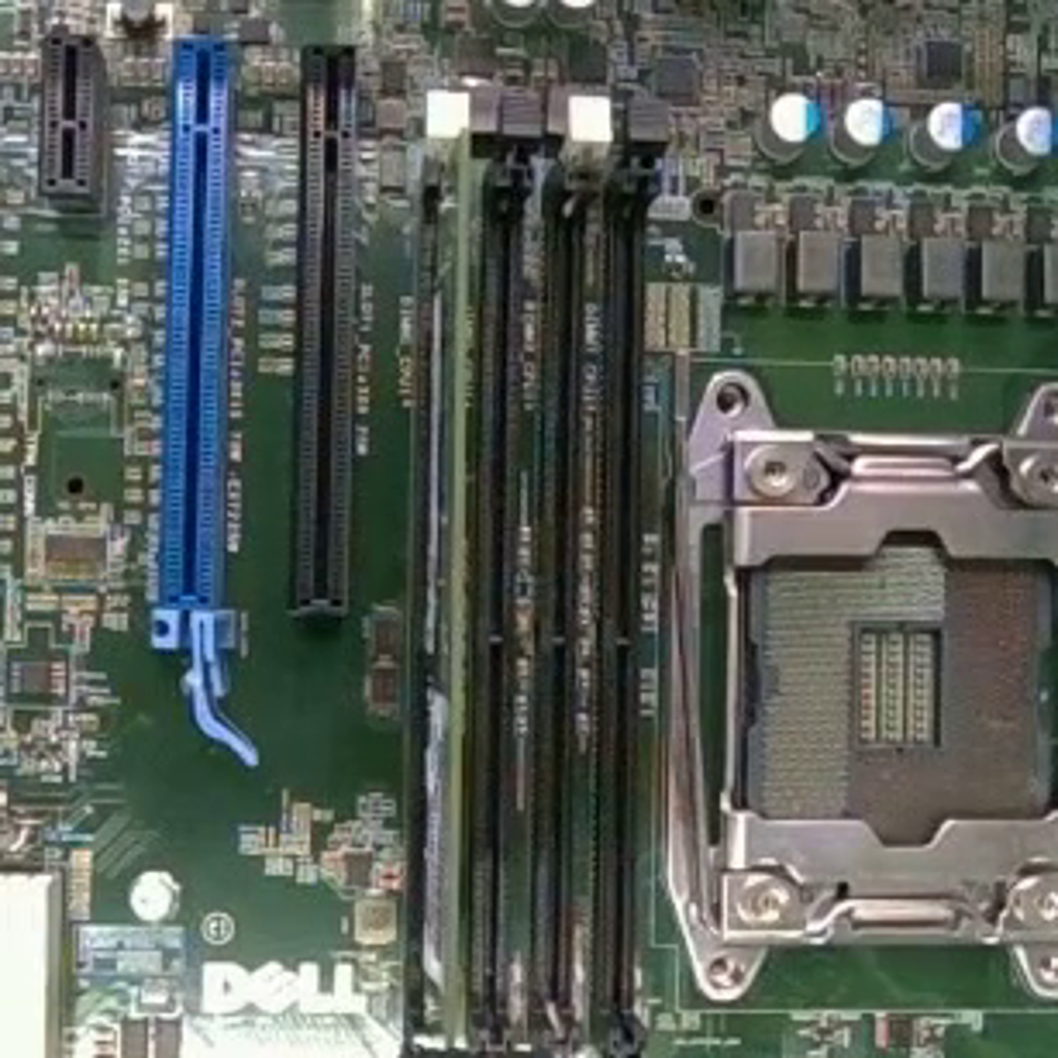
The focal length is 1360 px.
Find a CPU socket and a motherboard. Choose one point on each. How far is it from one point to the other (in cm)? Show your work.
CPU socket: at (908, 759), depth ~ 22.4 cm
Motherboard: at (546, 408), depth ~ 22.3 cm
Offset in the image plane ~ 8.3 cm
Depth offset = 22.4 - 22.3 = 0.1 cm
Straight-line distance = sqrt(offset in the image plane**2 + depth offset**2) = sqrt(8.3**2 + 0.1**2) = 8.3 cm
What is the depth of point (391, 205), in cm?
22.4
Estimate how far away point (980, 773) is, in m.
0.224
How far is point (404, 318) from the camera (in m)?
0.224
